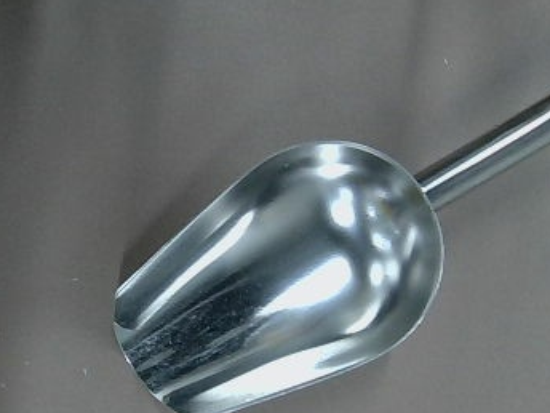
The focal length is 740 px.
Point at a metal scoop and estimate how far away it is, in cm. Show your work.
Pixel: (306, 271)
Endpoints: (314, 143), (435, 290)
Apparent size = √((435 - 314)² + (290 - 143)²) = 190 px
True size ≈ 7.9 cm
Distance from the camera = focal length × true size / apparent size = 740 × 7.9 / 190 = 30.8 cm
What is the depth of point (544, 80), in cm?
35.0
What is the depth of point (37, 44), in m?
0.331
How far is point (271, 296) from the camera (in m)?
0.327
